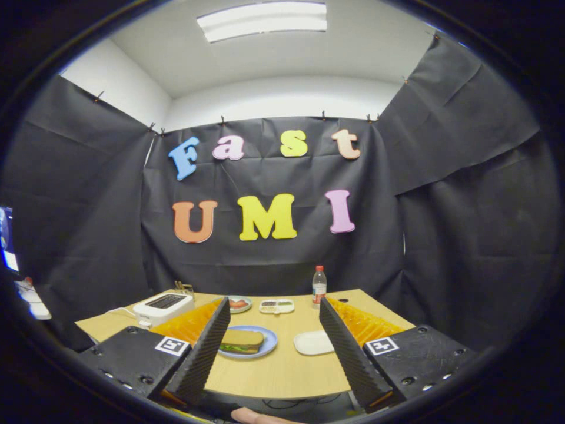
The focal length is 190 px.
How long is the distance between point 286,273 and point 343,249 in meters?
0.384

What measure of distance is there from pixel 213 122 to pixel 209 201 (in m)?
0.829

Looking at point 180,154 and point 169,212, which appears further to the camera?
point 180,154

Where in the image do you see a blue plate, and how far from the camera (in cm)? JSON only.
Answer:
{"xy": [269, 346], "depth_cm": 41.3}

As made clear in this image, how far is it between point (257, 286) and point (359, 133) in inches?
55.33

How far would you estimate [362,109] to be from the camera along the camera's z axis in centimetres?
160.4

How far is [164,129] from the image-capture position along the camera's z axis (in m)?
1.348

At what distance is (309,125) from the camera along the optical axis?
1292 mm

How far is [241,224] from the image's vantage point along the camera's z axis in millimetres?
1142

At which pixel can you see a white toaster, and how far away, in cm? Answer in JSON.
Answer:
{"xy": [163, 306], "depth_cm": 39.4}

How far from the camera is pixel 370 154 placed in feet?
3.882

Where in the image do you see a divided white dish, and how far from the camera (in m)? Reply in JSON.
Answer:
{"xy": [276, 306], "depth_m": 0.758}

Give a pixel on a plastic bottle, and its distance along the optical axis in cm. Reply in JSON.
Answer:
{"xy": [318, 287], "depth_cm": 73.1}

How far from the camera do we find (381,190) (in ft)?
3.700

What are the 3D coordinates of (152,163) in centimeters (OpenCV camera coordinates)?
(-102.5, -44.6, 118.4)

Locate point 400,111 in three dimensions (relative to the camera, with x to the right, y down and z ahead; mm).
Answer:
(763, -752, 869)

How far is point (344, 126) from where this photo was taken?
126.5 cm

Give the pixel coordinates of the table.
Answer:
[276, 371]

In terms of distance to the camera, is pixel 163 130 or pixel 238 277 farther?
pixel 163 130

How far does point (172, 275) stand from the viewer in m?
1.026

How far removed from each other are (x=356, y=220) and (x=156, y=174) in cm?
146.0

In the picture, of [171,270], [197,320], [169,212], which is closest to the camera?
[197,320]

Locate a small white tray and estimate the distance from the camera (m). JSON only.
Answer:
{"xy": [313, 342], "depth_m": 0.437}
